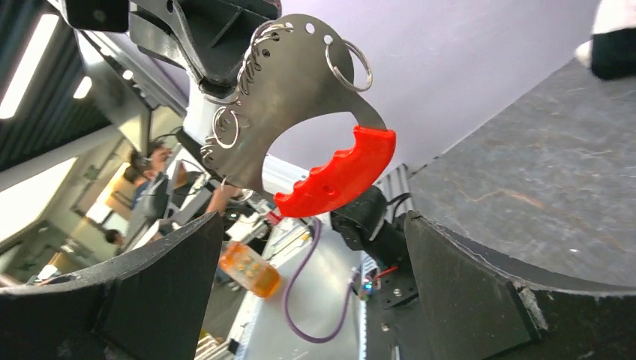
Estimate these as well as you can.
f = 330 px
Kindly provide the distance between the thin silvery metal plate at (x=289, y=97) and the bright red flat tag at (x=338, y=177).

My estimate is 4.9 cm.

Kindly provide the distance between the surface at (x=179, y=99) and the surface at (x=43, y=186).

My estimate is 451.2 cm.

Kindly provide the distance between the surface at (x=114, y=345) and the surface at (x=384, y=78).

My estimate is 72.3 cm.

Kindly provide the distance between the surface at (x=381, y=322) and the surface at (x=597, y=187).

My estimate is 31.0 cm.

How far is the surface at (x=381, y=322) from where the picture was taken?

45.7 cm or so.

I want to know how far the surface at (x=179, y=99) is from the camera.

77.7 cm or so.

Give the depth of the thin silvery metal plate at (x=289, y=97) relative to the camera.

16.1 cm.

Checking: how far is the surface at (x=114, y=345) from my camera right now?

It's 7.1 cm away.

